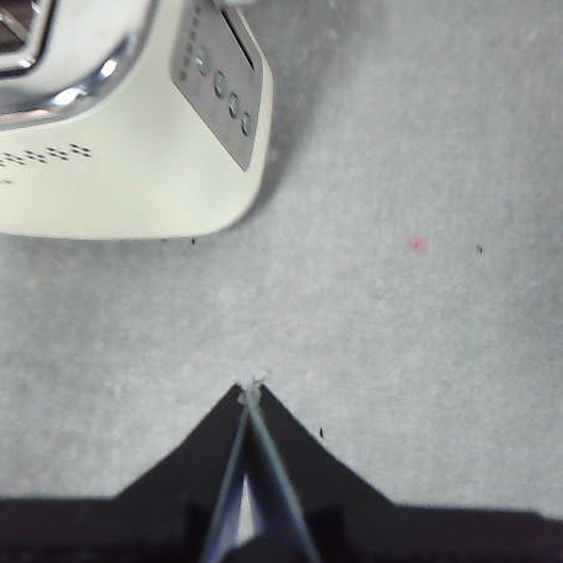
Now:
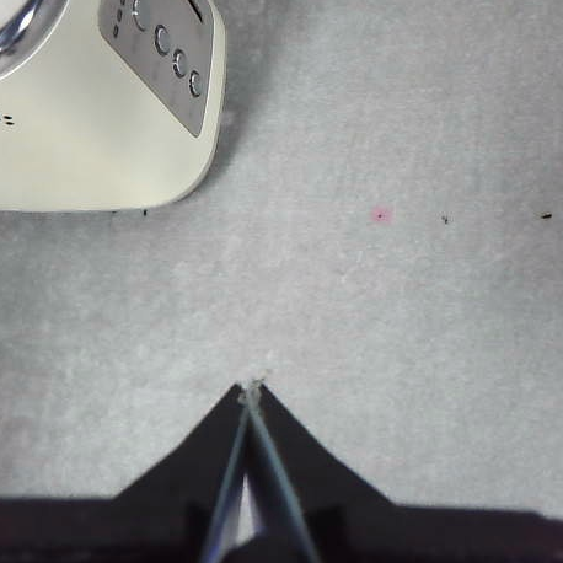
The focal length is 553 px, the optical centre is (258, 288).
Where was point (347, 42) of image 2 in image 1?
[384, 86]
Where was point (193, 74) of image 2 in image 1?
[244, 115]
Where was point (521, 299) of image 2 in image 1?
[555, 325]
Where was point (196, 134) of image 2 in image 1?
[244, 168]
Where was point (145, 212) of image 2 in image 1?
[194, 240]
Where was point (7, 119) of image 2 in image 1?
[85, 152]
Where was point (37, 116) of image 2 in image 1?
[111, 149]
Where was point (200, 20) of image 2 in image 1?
[252, 68]
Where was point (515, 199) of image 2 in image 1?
[547, 231]
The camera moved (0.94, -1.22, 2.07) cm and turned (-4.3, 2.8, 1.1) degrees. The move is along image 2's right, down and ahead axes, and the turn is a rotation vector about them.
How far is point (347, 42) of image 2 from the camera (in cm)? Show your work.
In image 1: (384, 86)
Lens distortion: small
Corrected for the turn = (384, 86) rotated by (4.3, -2.8, -1.1) degrees = (355, 38)
Disparity in x = 355 - 347 = 8 px, too small to triangulate
Depth ≈ 36.2 cm
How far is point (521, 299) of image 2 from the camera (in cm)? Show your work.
In image 1: (555, 325)
Lens distortion: small
Corrected for the turn = (555, 325) rotated by (4.3, -2.8, -1.1) degrees = (521, 278)
Disparity in y = 278 - 299 = -21 px
Pixels from centre = 278 - 288 = -10 px
Depth = (focal length · move down - pixels from centre · move ahead) / disparity = (553 · (-1.22) - (-10) · 2.07) / (-21) = (-674.66 - (-20.7)) / (-21) = -653.96 / (-21) = 31.1 cm
